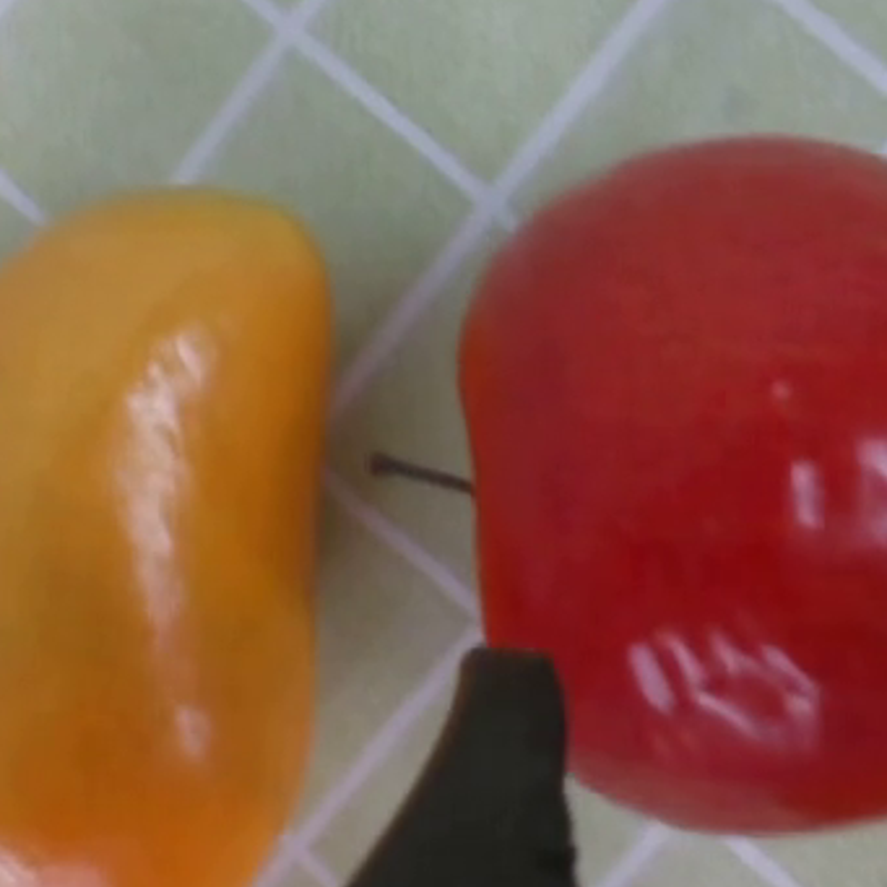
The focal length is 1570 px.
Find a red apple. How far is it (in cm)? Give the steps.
Pixel: (794, 407)
Edges: (767, 139), (835, 820)
Span in pixels = sqrt((835 - 767)**2 + (820 - 139)**2) = 684 px
Real span ~ 7.5 cm
Depth = focal length * real span / span in pixels = 1570 * 7.5 / 684 = 17.2 cm
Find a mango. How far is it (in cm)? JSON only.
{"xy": [71, 706], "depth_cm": 20.4}
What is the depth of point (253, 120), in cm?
24.4
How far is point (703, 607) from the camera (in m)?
0.157
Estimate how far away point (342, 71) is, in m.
0.240
